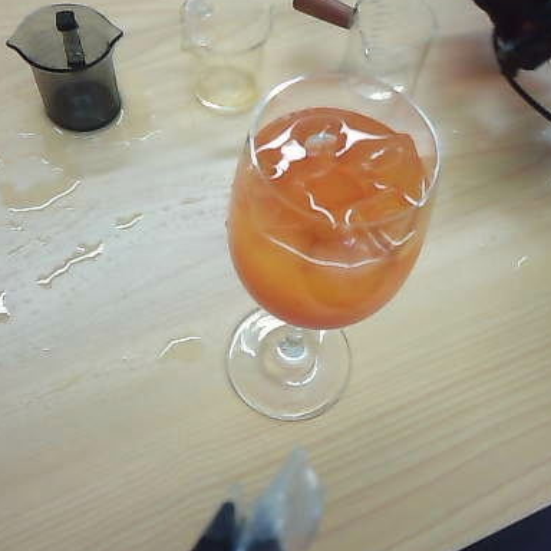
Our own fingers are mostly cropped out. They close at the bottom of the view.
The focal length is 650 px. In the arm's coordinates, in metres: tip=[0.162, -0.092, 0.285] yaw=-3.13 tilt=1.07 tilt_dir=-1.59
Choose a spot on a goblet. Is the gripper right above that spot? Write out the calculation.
Goblet: pixel (329, 210)
Going straight down, the gripper lands: below the picture
Error right in the picture ≈ 0.020 m
Error up in the picture ≈ 0.118 m
Picture right, in the arm's axes = (cos(yaw), sin(yaw)) = (cos(-3.13), sin(-3.13)) = (-1.000, -0.012)
Picture up, in the arm's axes = (-sin(yaw), cos(yaw)) = (0.012, -1.000)
Move = error right * picture right + error up * picture up = 0.020 * (-1.000, -0.012) + 0.118 * (0.012, -1.000) = (-0.019, -0.118) m
New position = tip + move = (0.162, -0.092) + (-0.019, -0.118) = (0.143, -0.210) m
Distance to move = sqrt((-0.019)^2 + (-0.118)^2) = 0.120 m
Lined up (within 0.02 m)? 0.120 >= 0.02, so no
